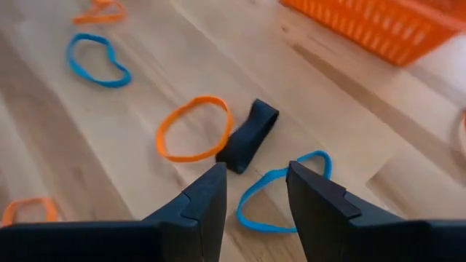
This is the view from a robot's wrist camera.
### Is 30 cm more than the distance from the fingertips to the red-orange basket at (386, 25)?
Yes

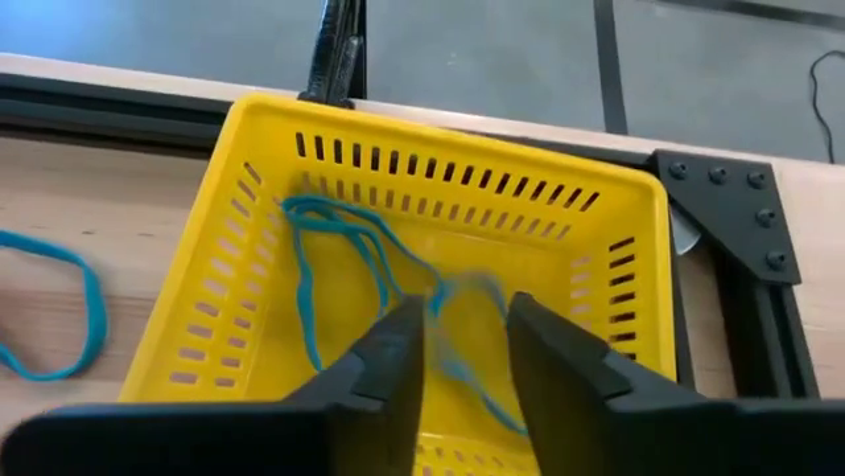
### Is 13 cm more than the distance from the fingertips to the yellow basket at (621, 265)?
Yes

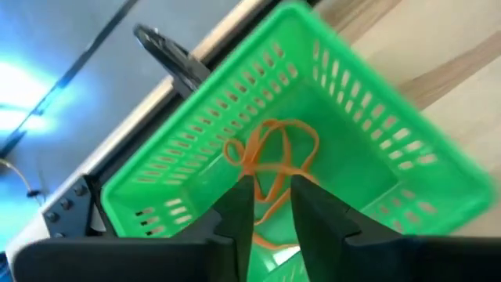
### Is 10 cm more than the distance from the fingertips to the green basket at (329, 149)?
Yes

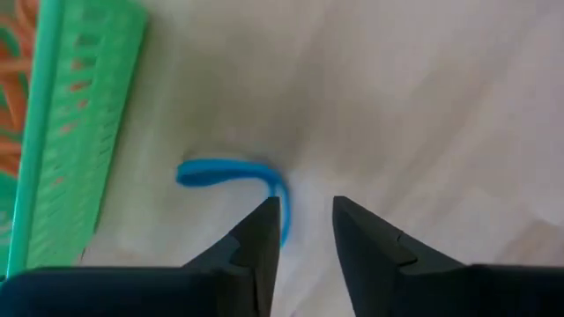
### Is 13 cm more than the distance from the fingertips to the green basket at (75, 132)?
Yes

